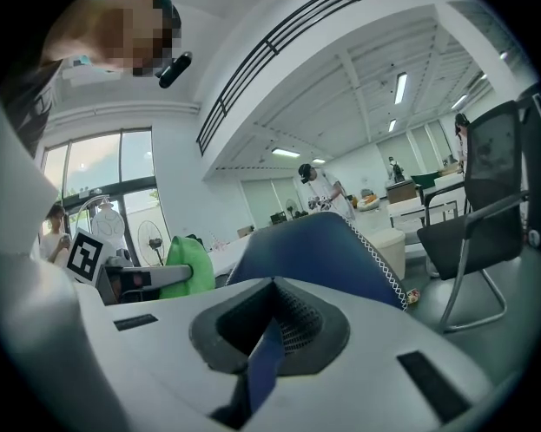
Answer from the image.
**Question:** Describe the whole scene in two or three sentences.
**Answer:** A wide fisheye view shows a bright, white indoor workspace with tall windows on the left and an upper level with a black railing. Several people are around the room, with tables, a chair and a standing fan. In the foreground are pale gripper parts, a dark blue item with a patterned edge, and a bright green item to the left.

**Question:** What's the range from the camera to the green cloth at [197, 263] (metres)? A rough figure will do.
**Answer:** 0.2 metres.

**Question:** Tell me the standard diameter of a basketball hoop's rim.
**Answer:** A standard basketball rim is 18 inches (about 46 cm) in diameter.

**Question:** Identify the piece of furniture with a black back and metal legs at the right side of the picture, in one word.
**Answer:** Chair

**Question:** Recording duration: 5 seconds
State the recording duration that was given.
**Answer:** The recording duration is 5 seconds.

**Question:** What's the depth to point [268, 95] (metres)? A rough figure will do.
**Answer:** 1.4 metres.

**Question:** For this image, determine the depth of point [243, 171]. In metres, please. A rough figure will do.
**Answer:** 4.3 metres.

**Question:** Is point [281, 114] set back farther from the camera than point [357, 177]?
**Answer:** No.

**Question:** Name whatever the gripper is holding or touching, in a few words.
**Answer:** Dark blue fabric-like item

